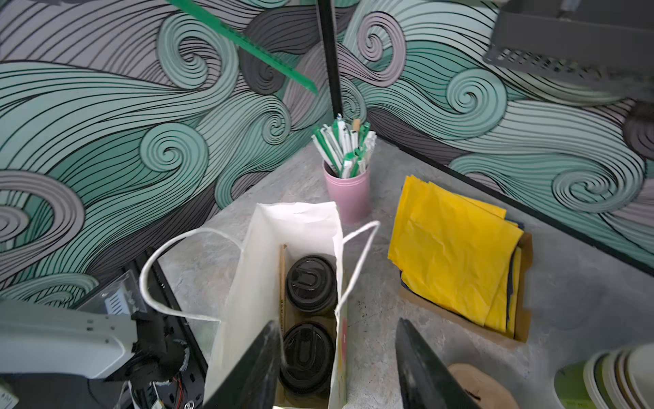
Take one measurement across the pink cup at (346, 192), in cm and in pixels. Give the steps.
Physical size ~ 9.4 cm
Edges: (329, 193), (369, 191)
Size in the image = sqrt((369 - 329)**2 + (193 - 191)**2) = 40 px
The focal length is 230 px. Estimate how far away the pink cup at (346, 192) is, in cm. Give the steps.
Distance from the camera = focal length * physical size / size in the image = 230 * 9.4 / 40 = 54.0 cm
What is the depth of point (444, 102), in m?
0.592
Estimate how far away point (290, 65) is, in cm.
68.0
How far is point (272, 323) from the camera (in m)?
0.088
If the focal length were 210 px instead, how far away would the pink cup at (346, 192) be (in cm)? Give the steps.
Distance from the camera = focal length * physical size / size in the image = 210 * 9.4 / 40 = 49.4 cm
